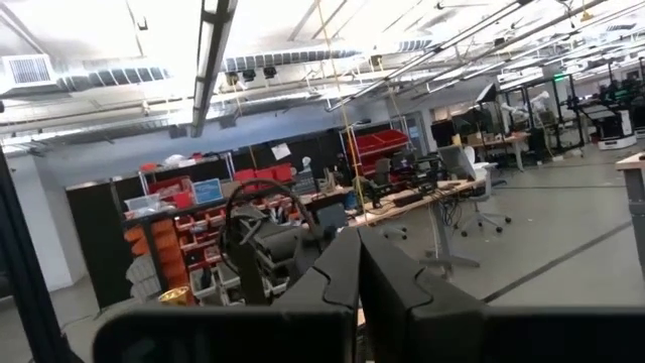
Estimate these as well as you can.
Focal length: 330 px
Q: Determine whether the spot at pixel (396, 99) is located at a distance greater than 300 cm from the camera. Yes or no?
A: Yes.
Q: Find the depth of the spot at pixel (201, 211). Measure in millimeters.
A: 2302 mm.
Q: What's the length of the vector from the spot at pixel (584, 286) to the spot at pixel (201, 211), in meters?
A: 2.744 m.
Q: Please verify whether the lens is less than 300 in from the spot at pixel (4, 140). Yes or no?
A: Yes.
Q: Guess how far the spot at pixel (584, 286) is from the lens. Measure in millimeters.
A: 2257 mm.
